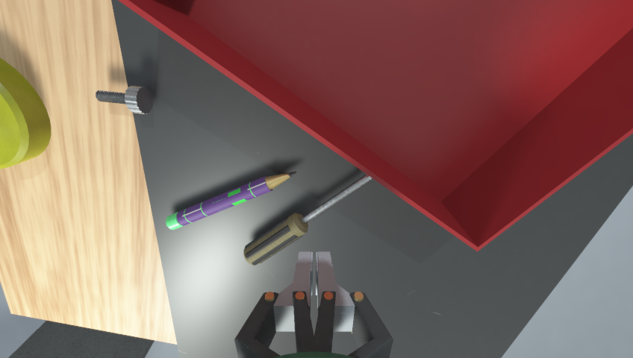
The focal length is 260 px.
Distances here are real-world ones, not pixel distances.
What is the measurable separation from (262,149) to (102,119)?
12.7 centimetres

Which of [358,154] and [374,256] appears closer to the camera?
[358,154]

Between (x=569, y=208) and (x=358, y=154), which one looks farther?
(x=569, y=208)

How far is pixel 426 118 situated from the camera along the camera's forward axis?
196mm

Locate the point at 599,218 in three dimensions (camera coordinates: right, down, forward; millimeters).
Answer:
(264, 37, 239)

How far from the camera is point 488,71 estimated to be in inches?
7.12

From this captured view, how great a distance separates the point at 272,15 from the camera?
0.167 meters

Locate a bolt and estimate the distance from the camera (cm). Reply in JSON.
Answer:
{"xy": [131, 98], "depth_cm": 17.6}

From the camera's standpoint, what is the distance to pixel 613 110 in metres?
0.151

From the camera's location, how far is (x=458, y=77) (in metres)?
0.183

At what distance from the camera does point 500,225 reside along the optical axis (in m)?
0.170

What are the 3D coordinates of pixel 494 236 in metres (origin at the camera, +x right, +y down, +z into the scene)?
(0.119, 0.038, 0.171)

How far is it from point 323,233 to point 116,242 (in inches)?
8.21

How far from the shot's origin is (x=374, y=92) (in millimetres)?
188

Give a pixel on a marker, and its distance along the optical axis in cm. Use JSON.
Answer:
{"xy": [226, 200], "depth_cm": 21.8}

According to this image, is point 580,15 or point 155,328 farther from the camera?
point 155,328

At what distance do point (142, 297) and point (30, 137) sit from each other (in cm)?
19.6

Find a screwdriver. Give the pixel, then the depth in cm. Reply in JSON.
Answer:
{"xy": [291, 228], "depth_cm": 22.2}

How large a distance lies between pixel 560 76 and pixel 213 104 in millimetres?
253

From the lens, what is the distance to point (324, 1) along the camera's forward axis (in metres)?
0.164
